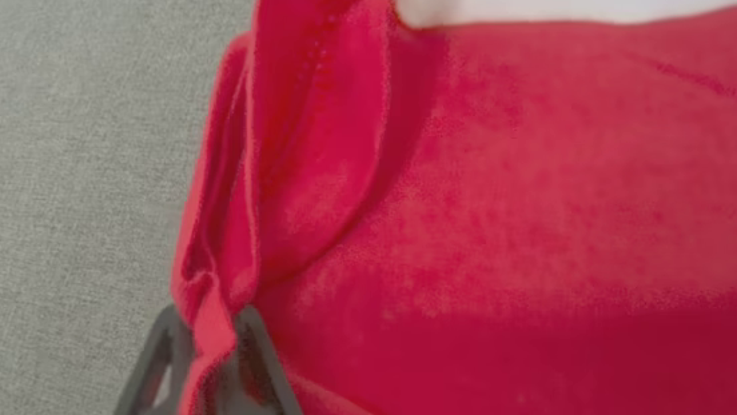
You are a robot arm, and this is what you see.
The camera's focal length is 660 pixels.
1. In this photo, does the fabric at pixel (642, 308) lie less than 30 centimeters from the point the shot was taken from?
yes
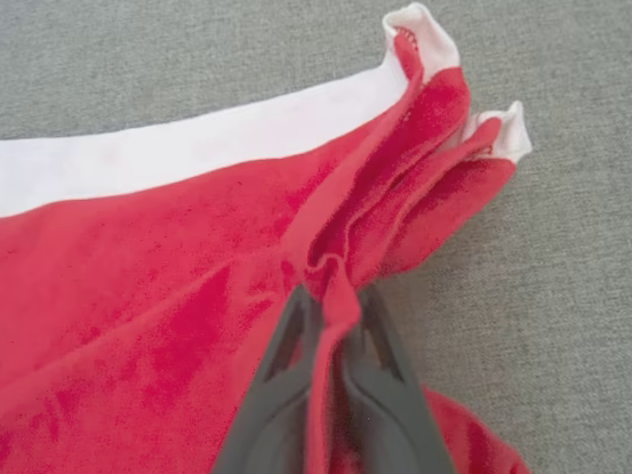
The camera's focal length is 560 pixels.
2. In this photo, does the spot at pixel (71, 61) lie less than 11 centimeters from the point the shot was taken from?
no
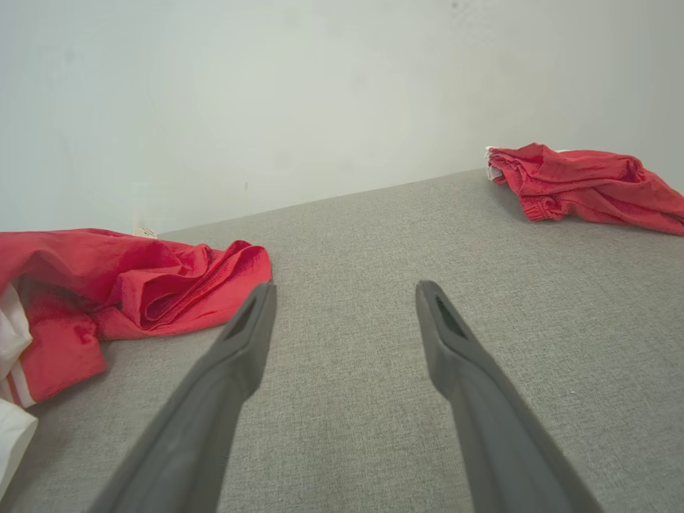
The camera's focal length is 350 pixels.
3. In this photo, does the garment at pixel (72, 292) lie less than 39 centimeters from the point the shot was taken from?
yes
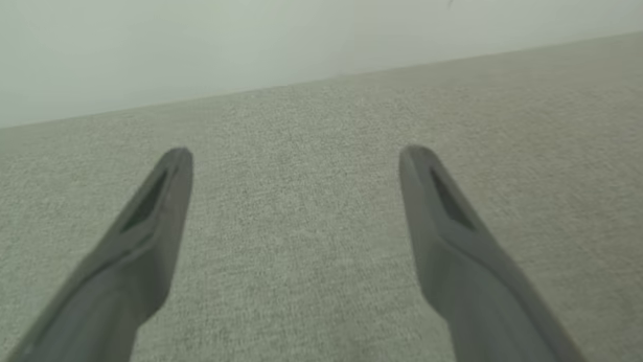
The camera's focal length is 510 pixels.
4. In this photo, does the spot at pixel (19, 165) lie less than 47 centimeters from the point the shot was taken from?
yes
